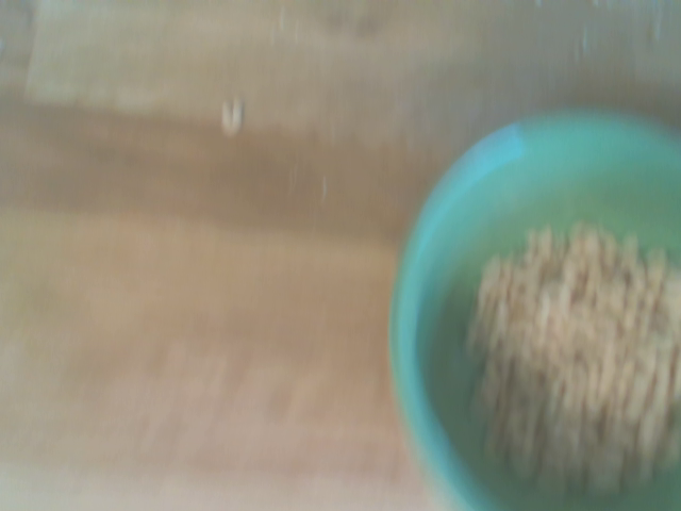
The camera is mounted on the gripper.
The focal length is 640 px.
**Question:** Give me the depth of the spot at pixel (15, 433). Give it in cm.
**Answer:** Maybe 24.6 cm.

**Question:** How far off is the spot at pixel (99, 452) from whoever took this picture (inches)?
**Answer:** Its depth is about 9.9 in.

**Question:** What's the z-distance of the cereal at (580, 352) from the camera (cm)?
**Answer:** Close to 27.6 cm.

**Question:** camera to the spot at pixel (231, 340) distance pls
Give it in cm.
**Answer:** Close to 27.1 cm.

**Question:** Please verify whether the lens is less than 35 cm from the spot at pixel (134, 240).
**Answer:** Yes

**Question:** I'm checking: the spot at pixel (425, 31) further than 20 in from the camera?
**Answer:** No

